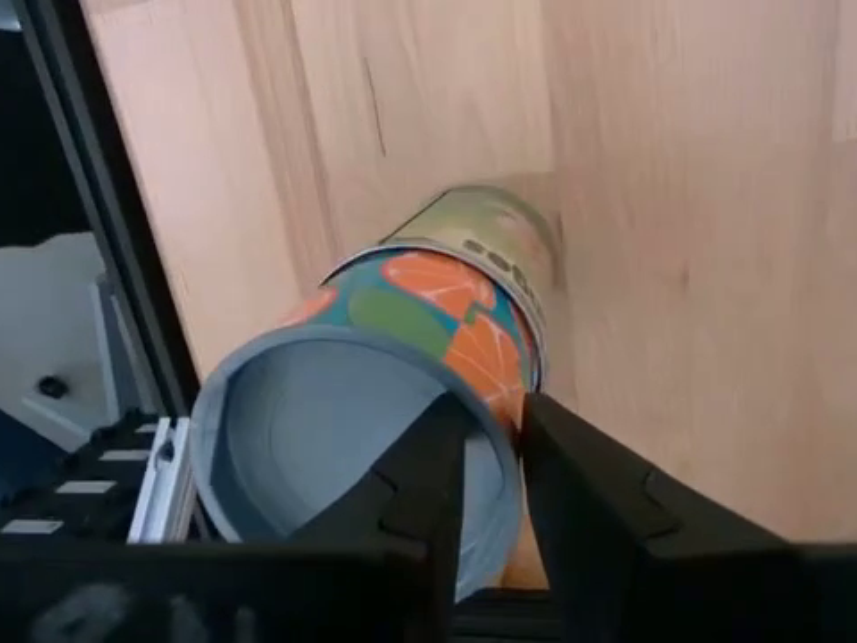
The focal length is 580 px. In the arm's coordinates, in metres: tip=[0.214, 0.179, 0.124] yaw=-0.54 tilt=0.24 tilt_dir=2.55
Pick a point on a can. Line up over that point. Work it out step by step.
Can: pixel (391, 384)
Where the gripper would land: (501, 418)
Error right in the picture ≈ -0.019 m
Error up in the picture ≈ 0.008 m
Picture right, in the arm's axes = (cos(yaw), sin(yaw)) = (cos(-0.54), sin(-0.54)) = (0.858, -0.514)
Picture up, in the arm's axes = (-sin(yaw), cos(yaw)) = (0.514, 0.858)
Move = error right · picture right + error up · picture up = -0.019 · (0.858, -0.514) + 0.008 · (0.514, 0.858) = (-0.012, 0.017) m
Target = tip + move = (0.214, 0.179) + (-0.012, 0.017) = (0.202, 0.196) m
Length of the move = √((-0.012)² + 0.017²) = 0.021 m
Lined up before moving (within 0.02 m)? 0.021 ≥ 0.02, so no
